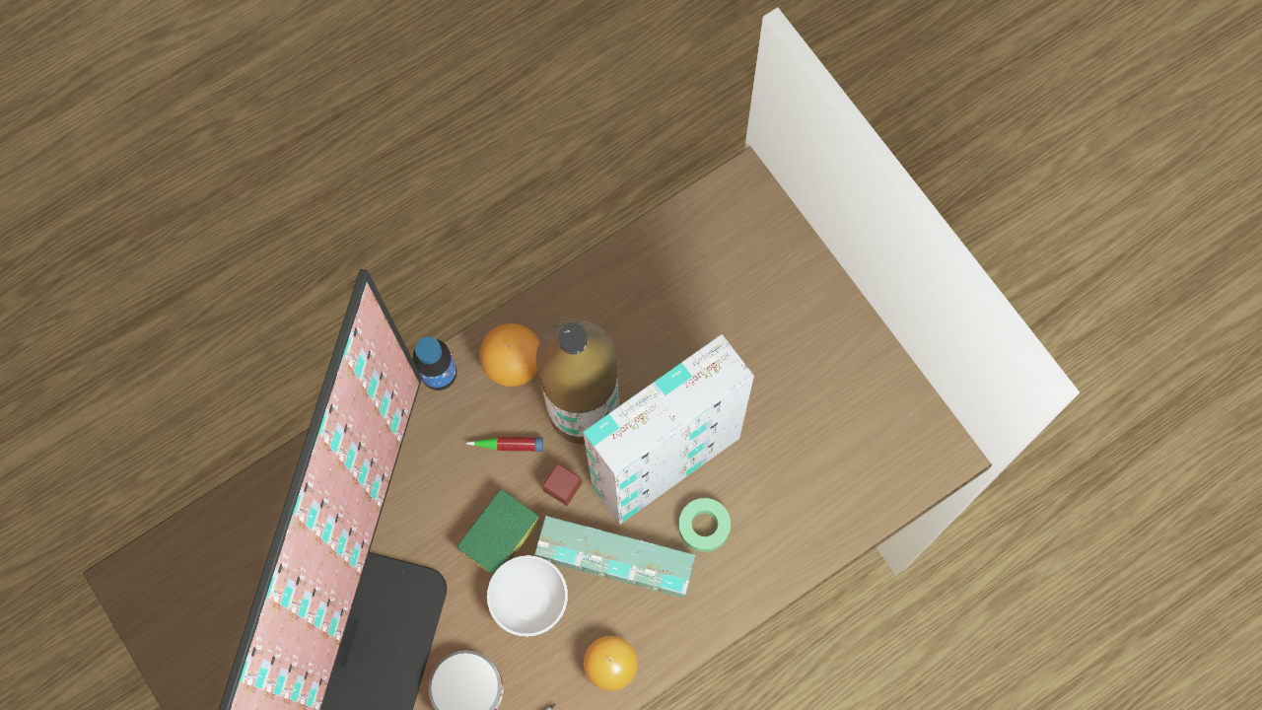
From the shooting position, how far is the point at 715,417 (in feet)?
5.852

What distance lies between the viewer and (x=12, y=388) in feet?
9.558

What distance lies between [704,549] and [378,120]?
1410 mm

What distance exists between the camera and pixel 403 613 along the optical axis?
1.936m

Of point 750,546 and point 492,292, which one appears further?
point 492,292

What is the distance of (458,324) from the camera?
293.7 centimetres

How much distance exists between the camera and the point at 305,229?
9.817 ft

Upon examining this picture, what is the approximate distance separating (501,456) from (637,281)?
0.923 feet

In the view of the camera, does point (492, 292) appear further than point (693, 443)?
Yes

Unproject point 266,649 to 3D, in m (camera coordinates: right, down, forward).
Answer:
(-0.338, 0.273, 1.507)

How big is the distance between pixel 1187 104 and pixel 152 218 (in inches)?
76.34

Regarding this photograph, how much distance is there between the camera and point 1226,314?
2.927 m

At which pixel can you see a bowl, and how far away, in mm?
[526, 596], 1946 mm

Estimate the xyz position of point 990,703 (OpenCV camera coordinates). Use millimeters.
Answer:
(606, 587, 2739)

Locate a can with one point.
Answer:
[465, 682]

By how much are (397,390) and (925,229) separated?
59.9cm

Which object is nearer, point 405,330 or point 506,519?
point 506,519

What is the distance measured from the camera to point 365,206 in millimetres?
3004

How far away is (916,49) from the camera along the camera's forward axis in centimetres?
308.0
